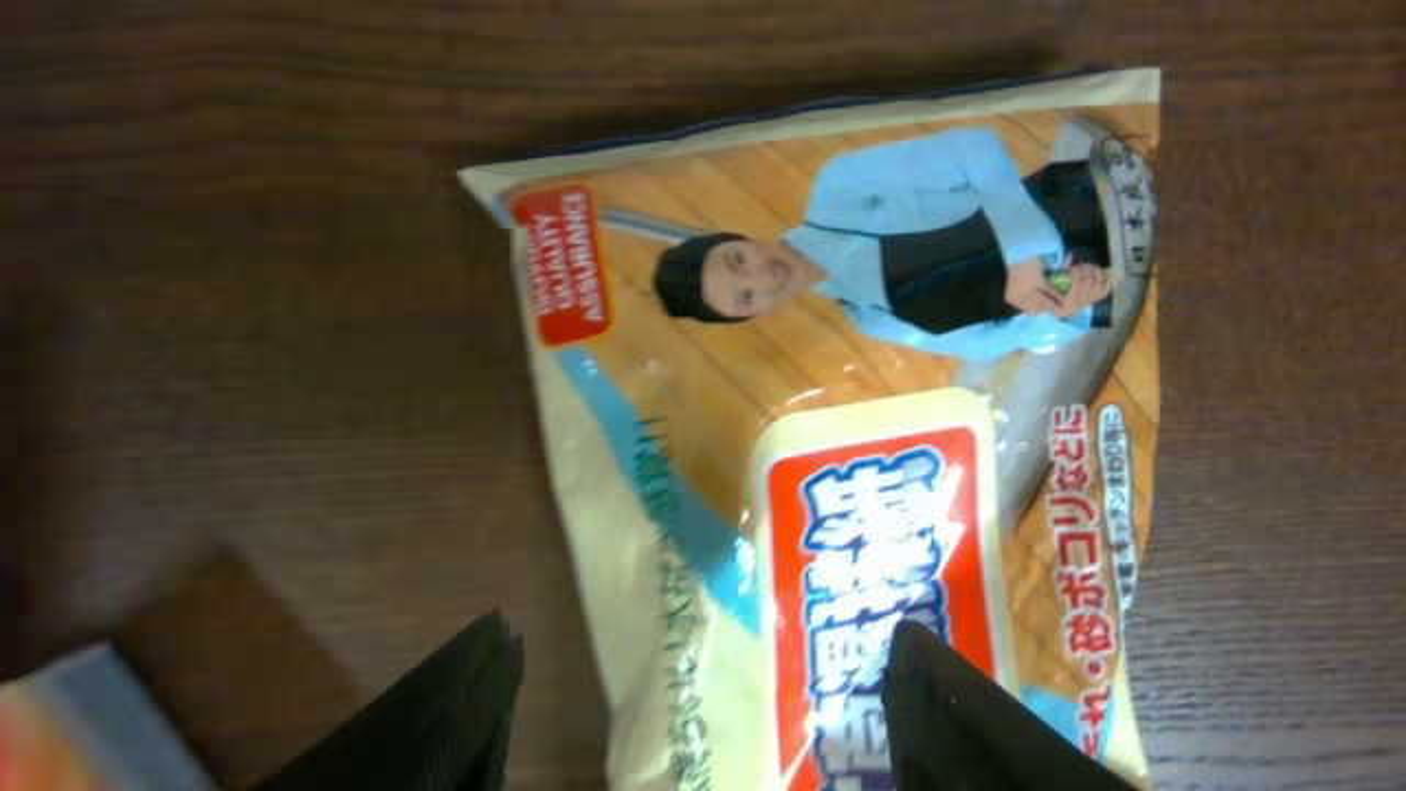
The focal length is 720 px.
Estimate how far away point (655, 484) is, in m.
0.12
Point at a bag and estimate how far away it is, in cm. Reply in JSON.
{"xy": [838, 282], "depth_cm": 12.3}
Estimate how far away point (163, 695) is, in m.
0.15
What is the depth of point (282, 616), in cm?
15.1
